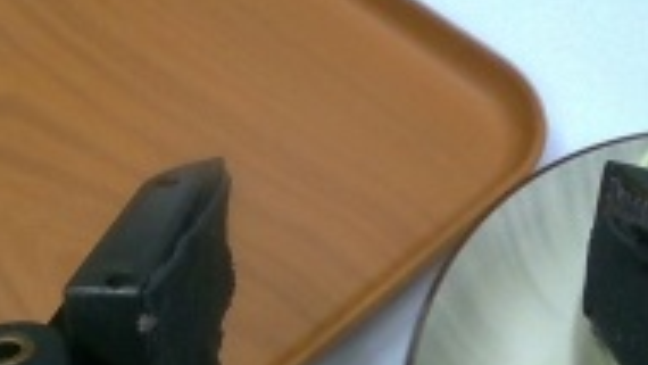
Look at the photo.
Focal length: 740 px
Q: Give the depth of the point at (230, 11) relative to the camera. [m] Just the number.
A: 0.258
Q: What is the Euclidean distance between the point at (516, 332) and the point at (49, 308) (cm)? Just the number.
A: 11.4
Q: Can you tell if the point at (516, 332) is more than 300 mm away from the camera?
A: No.
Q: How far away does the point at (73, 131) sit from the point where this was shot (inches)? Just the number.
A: 8.7
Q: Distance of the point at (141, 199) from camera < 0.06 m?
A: No.
